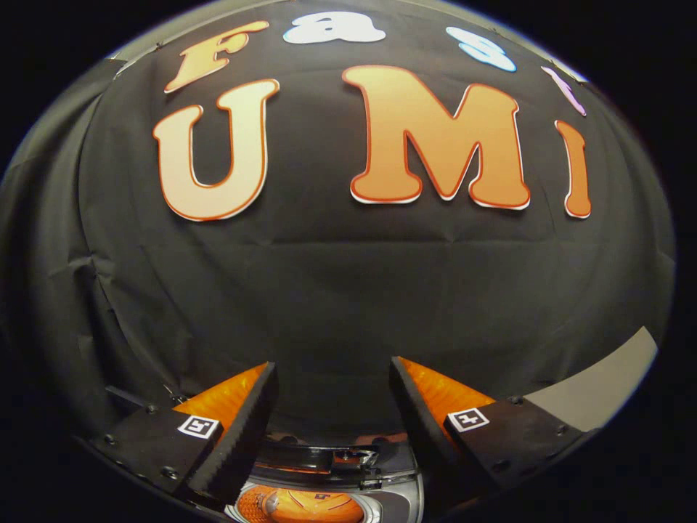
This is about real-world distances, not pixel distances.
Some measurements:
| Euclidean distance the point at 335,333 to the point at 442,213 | 350 millimetres |
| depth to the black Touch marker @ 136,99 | Not in view |
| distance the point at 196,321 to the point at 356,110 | 663 millimetres |
